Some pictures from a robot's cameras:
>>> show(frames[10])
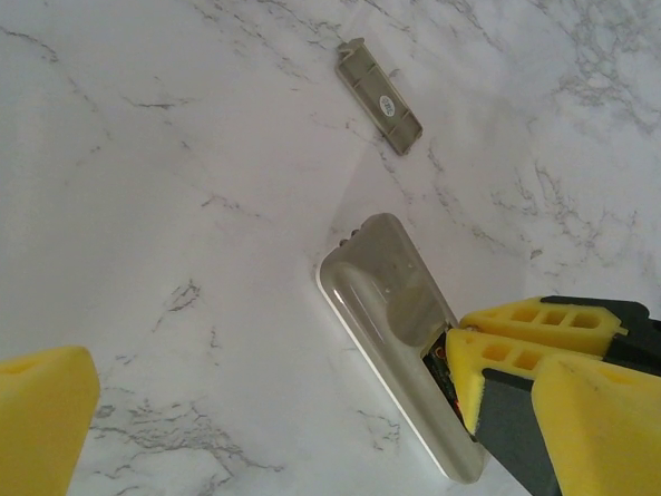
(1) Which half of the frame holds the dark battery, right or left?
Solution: right
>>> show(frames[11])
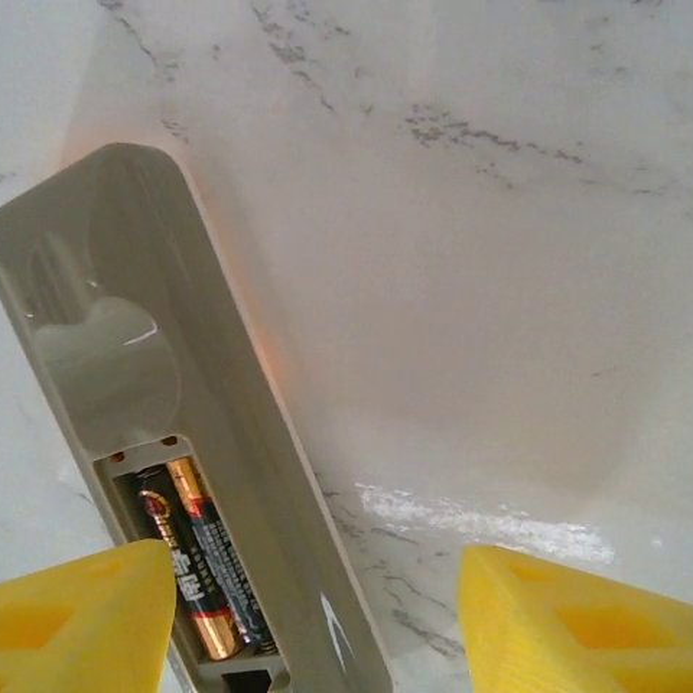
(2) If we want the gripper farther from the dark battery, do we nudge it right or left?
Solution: right
